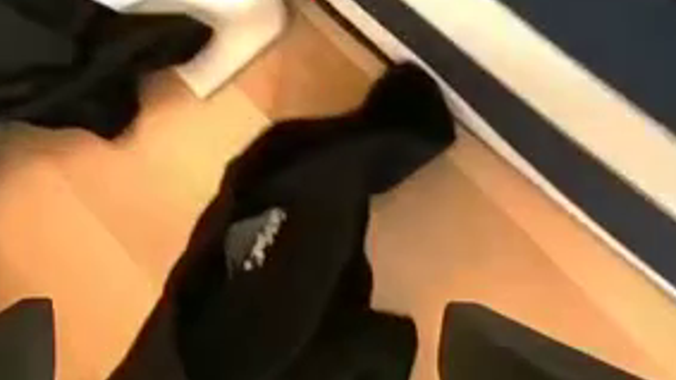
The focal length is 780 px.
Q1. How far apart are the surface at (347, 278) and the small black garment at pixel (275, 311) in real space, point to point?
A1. about 51 millimeters

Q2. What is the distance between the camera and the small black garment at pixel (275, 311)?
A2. about 288 millimeters

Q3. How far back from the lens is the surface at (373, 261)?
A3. about 363 millimeters

